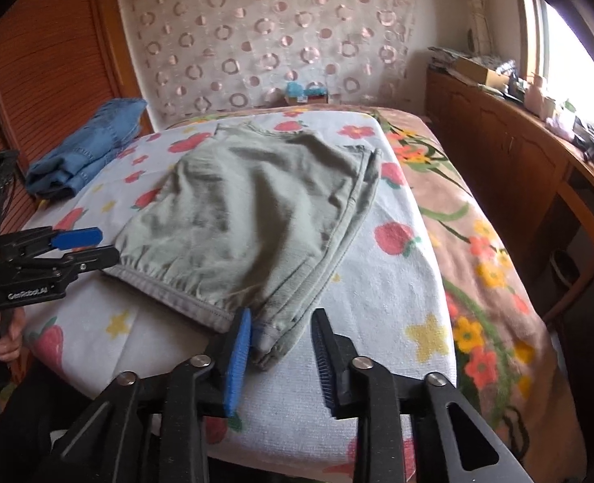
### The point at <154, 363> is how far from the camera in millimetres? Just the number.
127

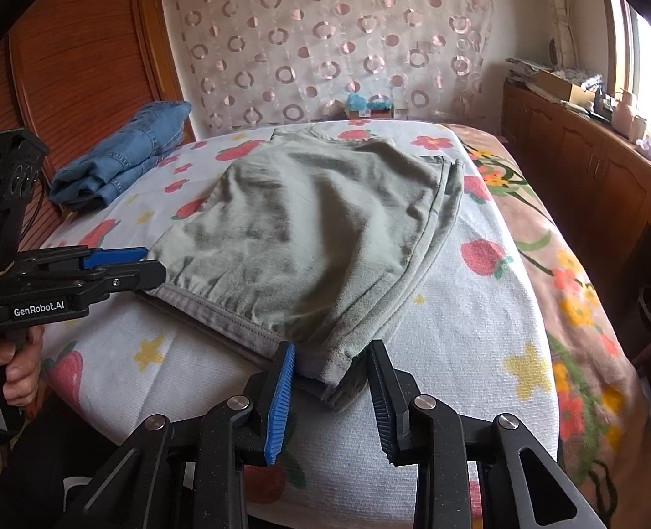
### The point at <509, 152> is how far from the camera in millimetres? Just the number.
1581

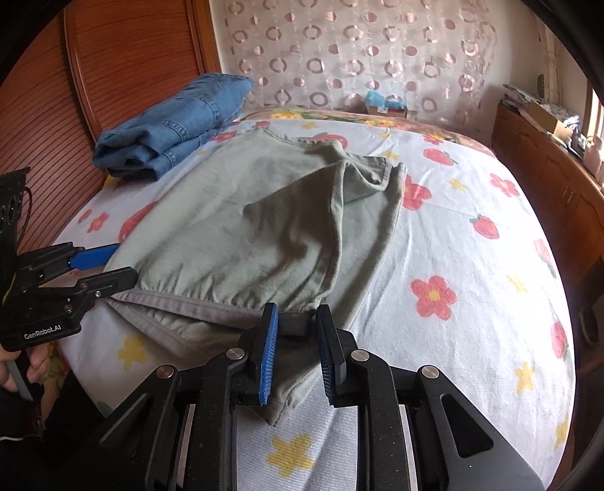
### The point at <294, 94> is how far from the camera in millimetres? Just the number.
1740

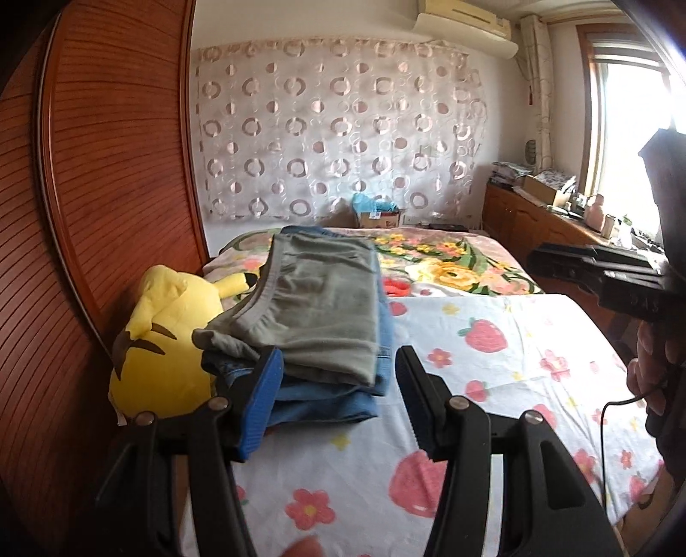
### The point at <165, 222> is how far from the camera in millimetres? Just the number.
769

